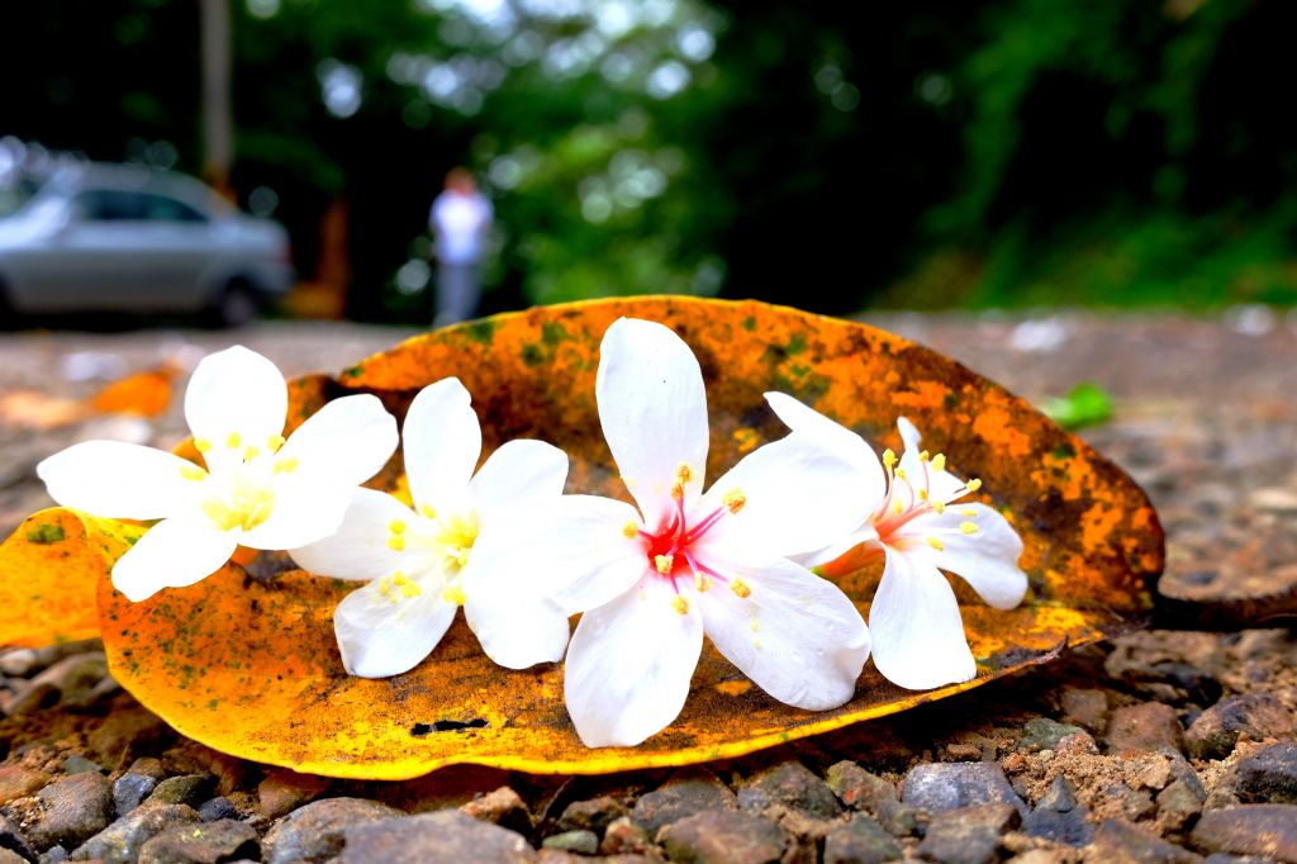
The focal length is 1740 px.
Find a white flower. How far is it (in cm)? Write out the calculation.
Location: (695, 556)
Edge pixels: (649, 323), (780, 701)
Size in the image = sqrt((780 - 649)^2 + (701 - 323)^2) = 400 px
Physical size: about 4.8 cm
Distance = focal length * physical size / size in the image = 1740 * 4.8 / 400 = 20.9 cm
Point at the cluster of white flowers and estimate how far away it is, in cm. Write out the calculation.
Location: (575, 537)
Edge pixels: (38, 468), (1026, 584)
Size in the image = sqrt((1026 - 38)^2 + (584 - 468)^2) = 995 px
Physical size: about 12.1 cm
Distance = focal length * physical size / size in the image = 1740 * 12.1 / 995 = 21.2 cm
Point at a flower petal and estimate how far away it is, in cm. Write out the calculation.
Location: (652, 412)
Edge pixels: (637, 321), (668, 518)
Size in the image = sqrt((668 - 637)^2 + (518 - 321)^2) = 199 px
Physical size: about 2.4 cm
Distance = focal length * physical size / size in the image = 1740 * 2.4 / 199 = 21.0 cm
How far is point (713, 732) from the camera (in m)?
0.207
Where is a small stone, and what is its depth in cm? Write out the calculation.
Location: (432, 841)
Edge pixels: (284, 859), (526, 841)
Size in the image = sqrt((526 - 284)^2 + (859 - 841)^2) = 243 px
Physical size: about 2.7 cm
Distance = focal length * physical size / size in the image = 1740 * 2.7 / 243 = 19.3 cm
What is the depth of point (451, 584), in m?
0.219
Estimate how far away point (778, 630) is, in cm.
20.8
